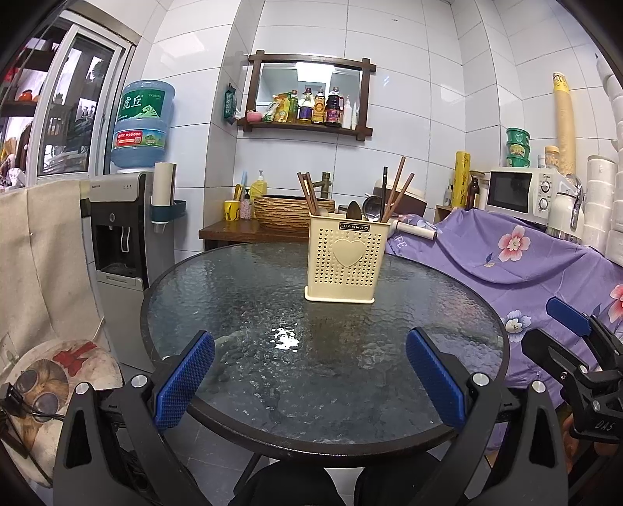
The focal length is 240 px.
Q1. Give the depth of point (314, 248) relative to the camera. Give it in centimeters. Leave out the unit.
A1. 40.4

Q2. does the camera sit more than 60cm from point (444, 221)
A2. Yes

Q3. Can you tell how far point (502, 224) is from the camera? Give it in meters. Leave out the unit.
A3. 0.783

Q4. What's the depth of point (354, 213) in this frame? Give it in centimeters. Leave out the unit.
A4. 41.0

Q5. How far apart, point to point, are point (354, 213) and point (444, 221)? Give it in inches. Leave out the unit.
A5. 39.3

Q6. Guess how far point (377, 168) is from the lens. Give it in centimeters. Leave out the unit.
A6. 131.0

